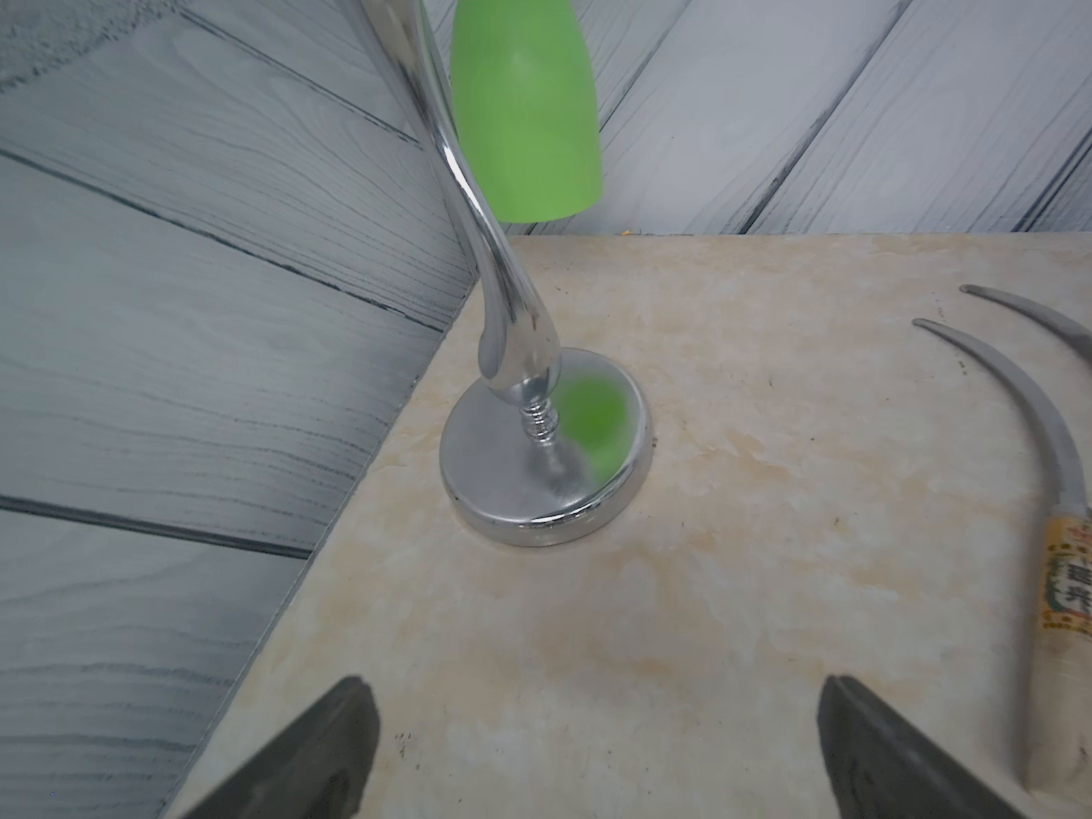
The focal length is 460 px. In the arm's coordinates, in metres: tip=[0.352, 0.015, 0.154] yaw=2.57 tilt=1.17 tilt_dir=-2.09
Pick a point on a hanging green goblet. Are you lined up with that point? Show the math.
Hanging green goblet: at (523, 108)
Spot straight below the gripper: (627, 774)
Gap right in the picture: about -0.023 m
Gap up in the picture: about 0.224 m
Picture right, in the arm's axes = (cos(yaw), sin(yaw)) = (cos(2.57), sin(2.57)) = (-0.841, 0.541)
Picture up, in the arm's axes = (-sin(yaw), cos(yaw)) = (-0.541, -0.841)
Move = gap right * picture right + gap up * picture up = -0.023 * (-0.841, 0.541) + 0.224 * (-0.541, -0.841) = (-0.102, -0.201) m
Goal = tip + move = (0.352, 0.015) + (-0.102, -0.201) = (0.250, -0.186) m
Distance to move = sqrt((-0.102)^2 + (-0.201)^2) = 0.225 m
Lined up (within 0.02 m)? 0.225 >= 0.02, so no
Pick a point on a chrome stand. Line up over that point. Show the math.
Chrome stand: at (545, 453)
Spot straight below the gripper: (627, 774)
Gap right in the picture: about -0.039 m
Gap up in the picture: about 0.153 m
Picture right, in the arm's axes = (cos(yaw), sin(yaw)) = (cos(2.57), sin(2.57)) = (-0.841, 0.541)
Picture up, in the arm's axes = (-sin(yaw), cos(yaw)) = (-0.541, -0.841)
Move = gap right * picture right + gap up * picture up = -0.039 * (-0.841, 0.541) + 0.153 * (-0.541, -0.841) = (-0.050, -0.150) m
Goal = tip + move = (0.352, 0.015) + (-0.050, -0.150) = (0.302, -0.135) m
Distance to move = sqrt((-0.050)^2 + (-0.150)^2) = 0.158 m
Lined up to begin with (within 0.02 m)? 0.158 >= 0.02, so no
